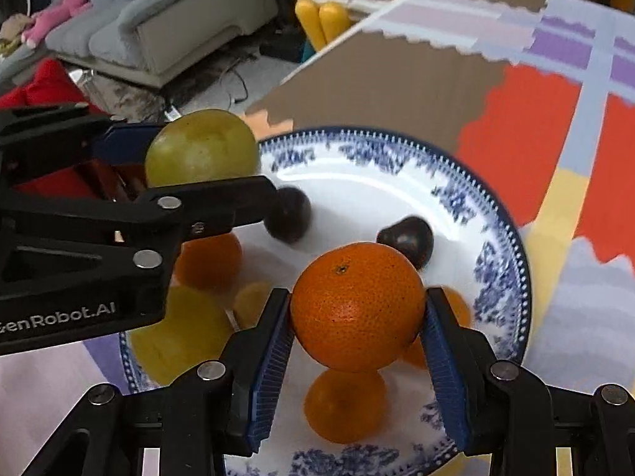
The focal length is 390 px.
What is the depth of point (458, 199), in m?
0.210
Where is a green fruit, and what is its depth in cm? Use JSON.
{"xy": [207, 144], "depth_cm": 13.4}
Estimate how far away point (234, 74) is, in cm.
186.4
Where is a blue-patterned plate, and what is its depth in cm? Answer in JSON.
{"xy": [362, 180], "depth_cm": 23.5}
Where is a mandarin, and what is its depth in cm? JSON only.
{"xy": [356, 307], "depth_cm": 9.6}
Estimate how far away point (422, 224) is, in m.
0.186
